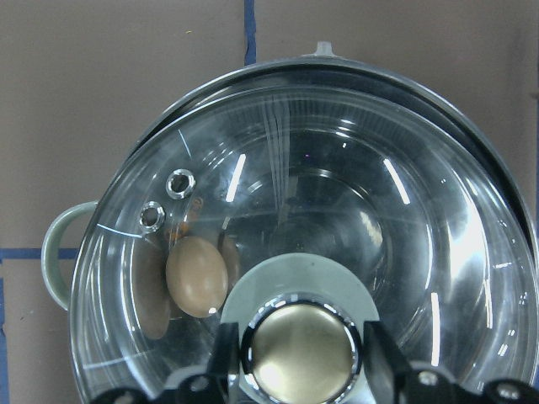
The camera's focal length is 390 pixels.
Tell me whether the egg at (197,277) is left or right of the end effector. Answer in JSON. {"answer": "left"}
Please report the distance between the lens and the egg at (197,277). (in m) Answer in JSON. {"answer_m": 0.249}
